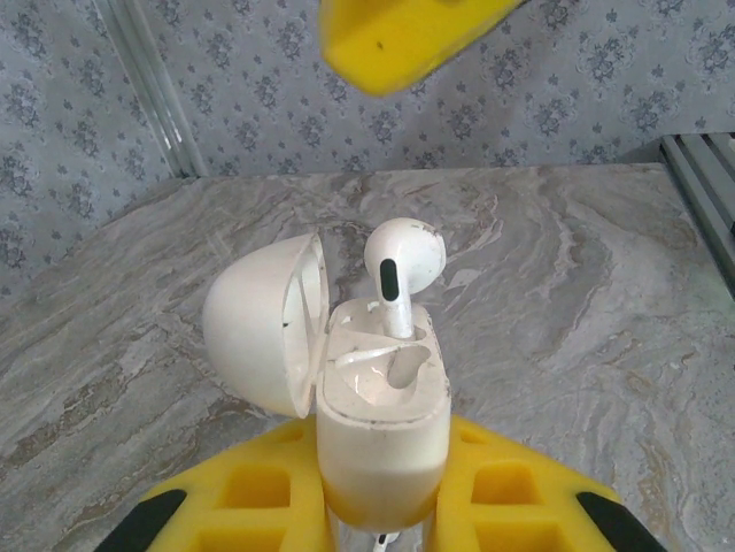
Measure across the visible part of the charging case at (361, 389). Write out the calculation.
Real size ~ 4.6 cm
Edge pixels: (250, 254), (438, 482)
Apparent size = sqrt((438 - 250)**2 + (482 - 254)**2) = 296 px
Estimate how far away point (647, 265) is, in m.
0.380
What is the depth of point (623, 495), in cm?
23.8
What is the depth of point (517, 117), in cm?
60.4
